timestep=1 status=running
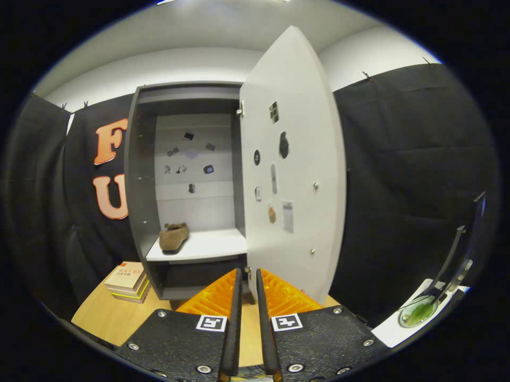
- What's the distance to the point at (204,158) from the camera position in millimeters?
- I'd estimate 729 mm.
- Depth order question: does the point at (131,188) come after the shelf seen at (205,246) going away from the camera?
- No.
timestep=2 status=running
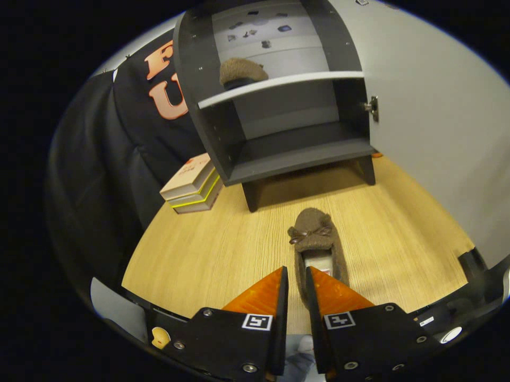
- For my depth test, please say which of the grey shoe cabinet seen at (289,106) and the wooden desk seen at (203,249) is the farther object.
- That's the grey shoe cabinet.
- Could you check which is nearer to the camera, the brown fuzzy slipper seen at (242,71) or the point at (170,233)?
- The brown fuzzy slipper seen at (242,71) is closer.
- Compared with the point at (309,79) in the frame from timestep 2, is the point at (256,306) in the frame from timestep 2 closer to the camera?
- Yes.
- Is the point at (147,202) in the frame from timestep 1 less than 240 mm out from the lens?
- No.
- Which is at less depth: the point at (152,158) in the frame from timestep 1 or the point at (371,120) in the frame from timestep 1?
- The point at (152,158) in the frame from timestep 1 is closer.
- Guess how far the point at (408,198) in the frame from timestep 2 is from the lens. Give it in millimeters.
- Depth: 279 mm.
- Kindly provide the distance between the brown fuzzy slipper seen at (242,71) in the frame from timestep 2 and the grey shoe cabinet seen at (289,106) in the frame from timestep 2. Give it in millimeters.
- Approximately 309 mm.
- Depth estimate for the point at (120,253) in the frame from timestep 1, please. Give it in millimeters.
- The camera is 796 mm from the point at (120,253) in the frame from timestep 1.
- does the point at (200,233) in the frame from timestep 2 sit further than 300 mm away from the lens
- Yes.
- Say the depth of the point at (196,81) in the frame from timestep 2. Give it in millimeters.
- Estimated at 270 mm.
